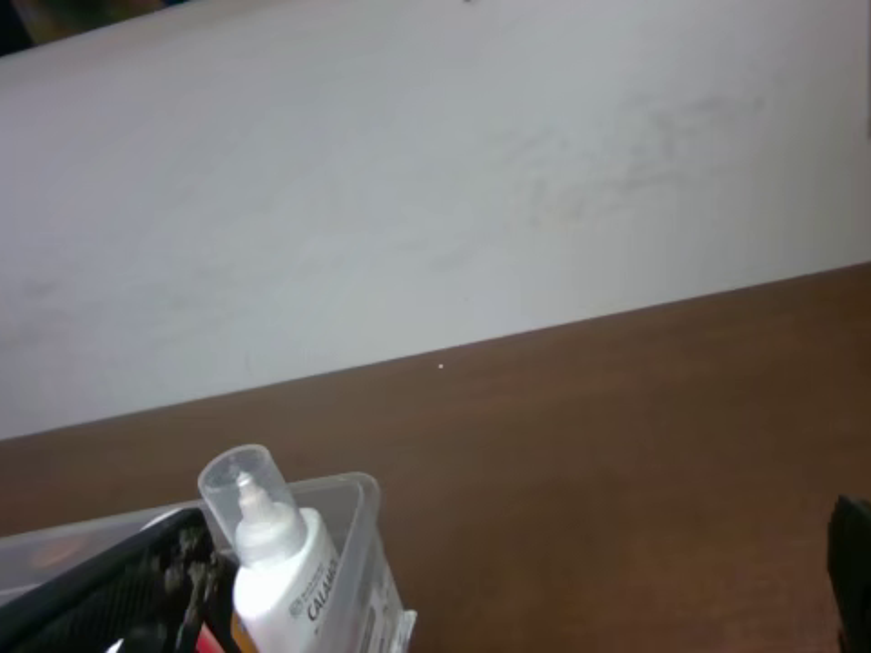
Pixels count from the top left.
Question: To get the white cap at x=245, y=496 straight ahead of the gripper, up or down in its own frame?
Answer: Down

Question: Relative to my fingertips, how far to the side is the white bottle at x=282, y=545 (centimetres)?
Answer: Left: 9.2 cm

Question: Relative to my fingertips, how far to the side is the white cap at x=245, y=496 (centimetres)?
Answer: Left: 10.5 cm

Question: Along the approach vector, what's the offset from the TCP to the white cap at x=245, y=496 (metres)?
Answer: 0.119 m

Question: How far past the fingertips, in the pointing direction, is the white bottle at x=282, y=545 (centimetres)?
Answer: 11.4 cm

